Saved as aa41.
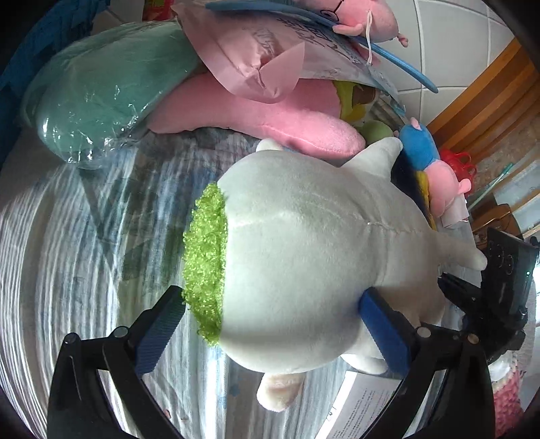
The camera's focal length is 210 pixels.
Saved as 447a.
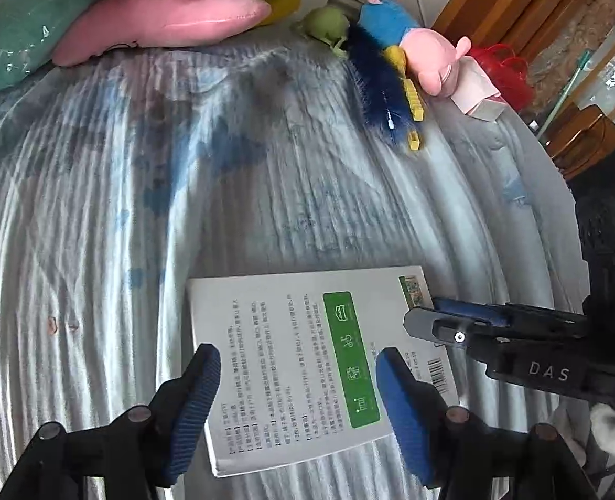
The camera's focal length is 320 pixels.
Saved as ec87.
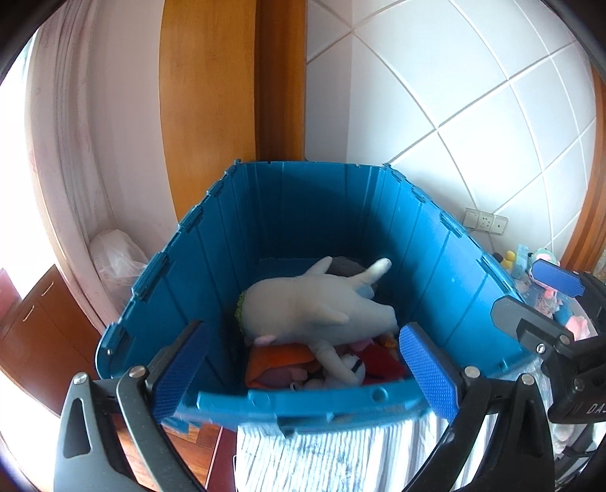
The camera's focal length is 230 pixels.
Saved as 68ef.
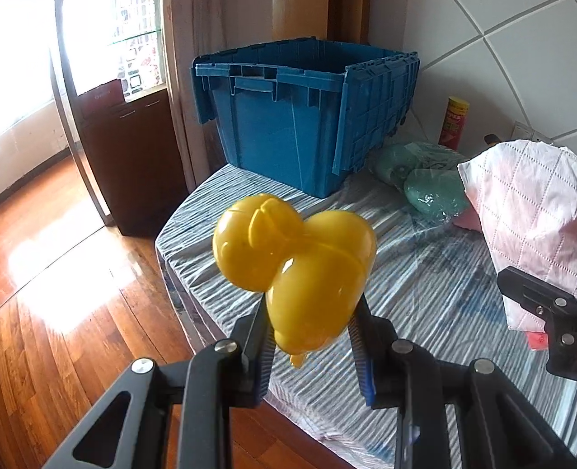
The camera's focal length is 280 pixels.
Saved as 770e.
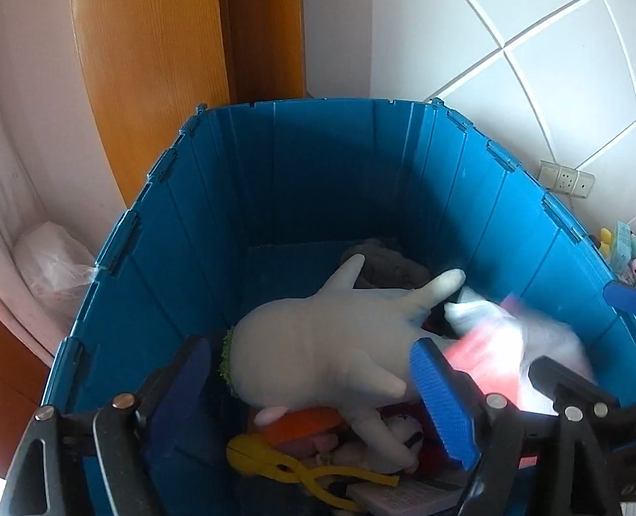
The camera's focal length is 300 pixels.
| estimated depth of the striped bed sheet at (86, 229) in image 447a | 0.168 m |
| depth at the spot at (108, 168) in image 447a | 0.192 m |
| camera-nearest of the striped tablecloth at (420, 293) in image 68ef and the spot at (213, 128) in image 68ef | The striped tablecloth at (420, 293) in image 68ef |
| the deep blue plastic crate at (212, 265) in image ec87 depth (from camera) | 0.335 m |
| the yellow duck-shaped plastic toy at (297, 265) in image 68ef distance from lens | 0.082 m |
